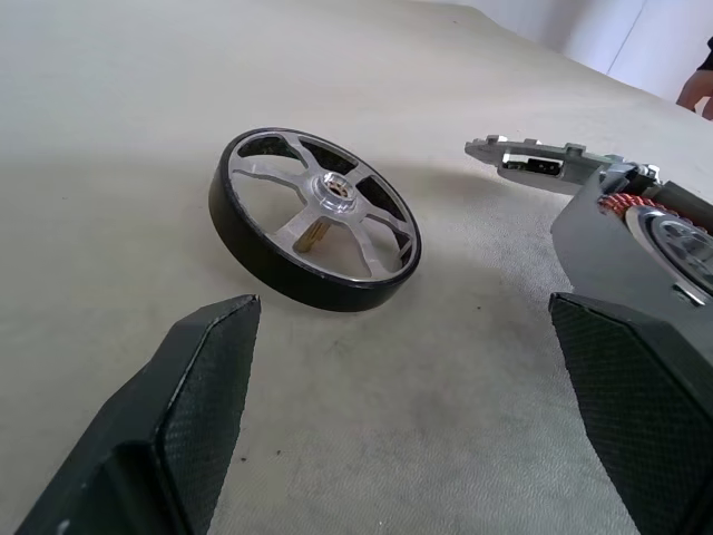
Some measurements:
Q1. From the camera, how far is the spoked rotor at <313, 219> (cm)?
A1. Around 15.5 centimeters.

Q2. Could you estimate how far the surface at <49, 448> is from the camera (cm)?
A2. I'd estimate 10.5 centimeters.

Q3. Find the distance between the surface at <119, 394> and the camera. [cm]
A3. The surface at <119, 394> sits about 6.3 centimeters away.

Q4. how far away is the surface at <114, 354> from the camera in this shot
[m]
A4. Depth: 0.127 meters.

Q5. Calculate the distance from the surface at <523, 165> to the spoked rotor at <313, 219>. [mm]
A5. Just about 123 millimeters.

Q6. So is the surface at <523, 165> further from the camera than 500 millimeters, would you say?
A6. No.

